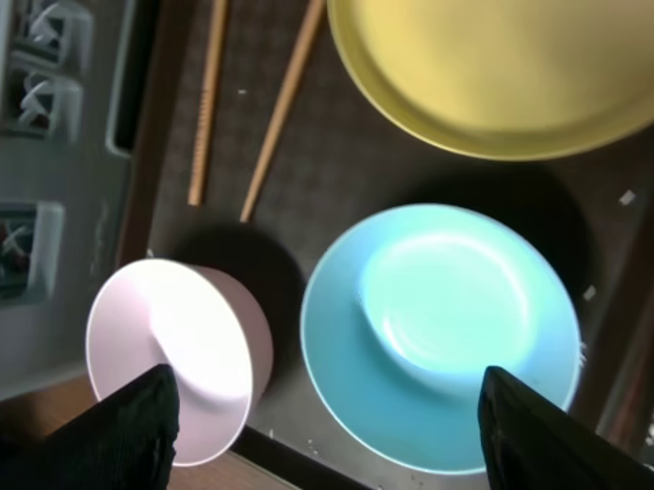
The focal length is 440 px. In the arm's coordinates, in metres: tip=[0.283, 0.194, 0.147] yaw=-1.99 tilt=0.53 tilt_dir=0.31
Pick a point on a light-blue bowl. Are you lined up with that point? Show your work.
Light-blue bowl: pixel (438, 301)
Where the gripper would land: (429, 297)
Gap right in the image ≈ 0.004 m
Gap up in the image ≈ -0.002 m
Image right, in the arm's axes = (cos(yaw), sin(yaw)) = (cos(-1.99), sin(-1.99)) = (-0.407, -0.913)
Image up, in the arm's axes = (-sin(yaw), cos(yaw)) = (0.913, -0.407)
Move = gap right × image right + gap up × image up = 0.004 × (-0.407, -0.913) + (-0.002) × (0.913, -0.407) = (-0.003, -0.003) m
New position = tip + move = (0.283, 0.194) + (-0.003, -0.003) = (0.280, 0.191) m
Distance to move = √((-0.003)² + (-0.003)²) = 0.004 m
Lined up (within 0.02 m)? 0.004 < 0.02, so yes
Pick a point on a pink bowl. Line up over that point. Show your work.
Pink bowl: pixel (165, 298)
Where the gripper would land: (429, 297)
Gap right in the image ≈ -0.176 m
Gap up in the image ≈ -0.012 m
Image right, in the arm's axes = (cos(yaw), sin(yaw)) = (cos(-1.99), sin(-1.99)) = (-0.407, -0.913)
Image up, in the arm's axes = (-sin(yaw), cos(yaw)) = (0.913, -0.407)
Move = gap right × image right + gap up × image up = -0.176 × (-0.407, -0.913) + (-0.012) × (0.913, -0.407) = (0.061, 0.166) m
New position = tip + move = (0.283, 0.194) + (0.061, 0.166) = (0.344, 0.360) m
Distance to move = √(0.061² + 0.166²) = 0.177 m
Lined up before moving (within 0.02 m)? 0.177 ≥ 0.02, so no
